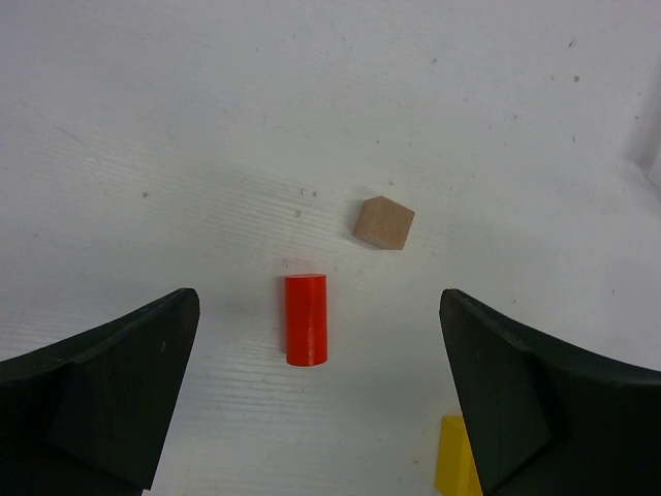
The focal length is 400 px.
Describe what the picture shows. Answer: Two dark gripper fingers reach over a pale, speckled surface holding a red cylinder, a small brown block and a partly hidden yellow object.
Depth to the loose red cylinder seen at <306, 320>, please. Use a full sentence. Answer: The z-distance from the camera to the loose red cylinder seen at <306, 320> is 225 millimeters.
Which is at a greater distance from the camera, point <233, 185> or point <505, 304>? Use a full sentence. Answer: In terms of distance to the camera, between point <233, 185> and point <505, 304> the larger belongs to point <505, 304>.
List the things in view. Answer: Red cylinder, brown block, yellow object, gripper fingers, whitish object at the right edge
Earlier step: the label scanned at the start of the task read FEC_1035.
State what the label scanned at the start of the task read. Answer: The label read FEC_1035.
